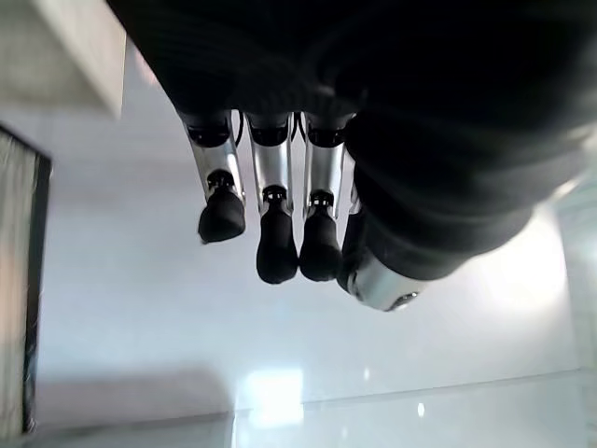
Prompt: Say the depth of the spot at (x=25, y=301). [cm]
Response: 100.3 cm

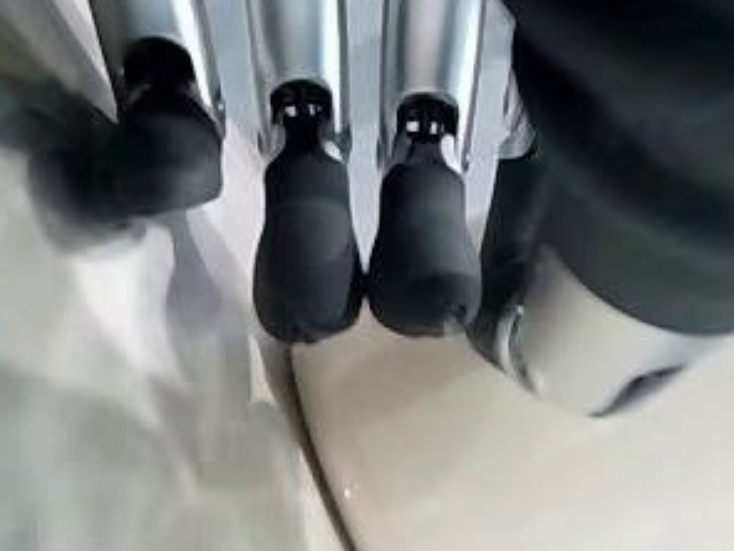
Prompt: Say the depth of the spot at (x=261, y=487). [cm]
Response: 13.3 cm

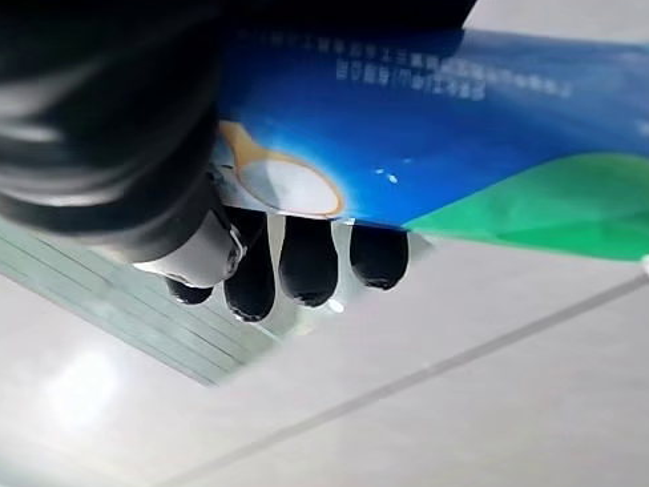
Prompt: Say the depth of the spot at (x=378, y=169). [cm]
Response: 8.4 cm

